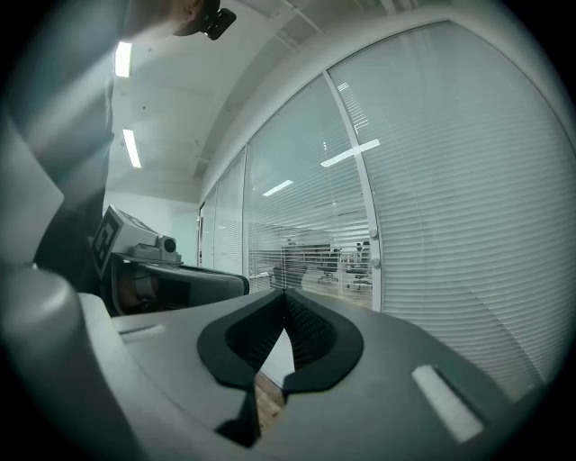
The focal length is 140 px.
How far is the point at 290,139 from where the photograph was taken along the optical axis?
0.798 meters

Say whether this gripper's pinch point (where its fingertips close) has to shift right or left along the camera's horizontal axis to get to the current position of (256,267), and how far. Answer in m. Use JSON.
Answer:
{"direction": "left", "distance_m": 0.213}

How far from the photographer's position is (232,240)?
1.250m

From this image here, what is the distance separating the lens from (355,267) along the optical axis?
1.512 ft

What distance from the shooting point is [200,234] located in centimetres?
304.0

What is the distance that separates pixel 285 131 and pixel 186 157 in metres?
3.019

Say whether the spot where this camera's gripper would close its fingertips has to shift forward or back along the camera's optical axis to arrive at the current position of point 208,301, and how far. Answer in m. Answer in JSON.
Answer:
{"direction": "back", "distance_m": 0.020}

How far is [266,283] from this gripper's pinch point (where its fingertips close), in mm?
779

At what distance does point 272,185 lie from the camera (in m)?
0.877

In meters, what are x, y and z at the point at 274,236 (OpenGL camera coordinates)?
(-0.082, -0.053, -0.800)

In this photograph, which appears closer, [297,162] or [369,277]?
[369,277]

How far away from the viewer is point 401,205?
15.01 inches

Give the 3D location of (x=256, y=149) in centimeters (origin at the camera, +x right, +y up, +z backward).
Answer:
(-28.6, 70.8, -111.0)

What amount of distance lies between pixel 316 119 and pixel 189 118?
2.427 meters

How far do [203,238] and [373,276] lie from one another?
9.137 feet

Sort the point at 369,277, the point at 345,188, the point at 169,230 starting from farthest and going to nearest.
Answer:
the point at 169,230
the point at 345,188
the point at 369,277

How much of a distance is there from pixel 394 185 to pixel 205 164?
147.41 inches

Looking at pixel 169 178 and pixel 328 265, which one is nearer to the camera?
pixel 328 265

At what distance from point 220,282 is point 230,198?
147.3 centimetres

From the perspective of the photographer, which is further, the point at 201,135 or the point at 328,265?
the point at 201,135

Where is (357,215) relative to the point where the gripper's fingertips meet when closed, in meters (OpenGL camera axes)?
(0.266, 0.098, -0.370)

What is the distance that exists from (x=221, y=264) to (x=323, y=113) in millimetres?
1654

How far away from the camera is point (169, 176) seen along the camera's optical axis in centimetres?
284.5

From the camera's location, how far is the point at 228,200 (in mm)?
1470

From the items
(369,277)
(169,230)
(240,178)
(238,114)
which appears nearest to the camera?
(369,277)

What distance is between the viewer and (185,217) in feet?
9.961

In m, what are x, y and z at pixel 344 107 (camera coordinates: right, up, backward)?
(0.282, 0.610, -0.529)
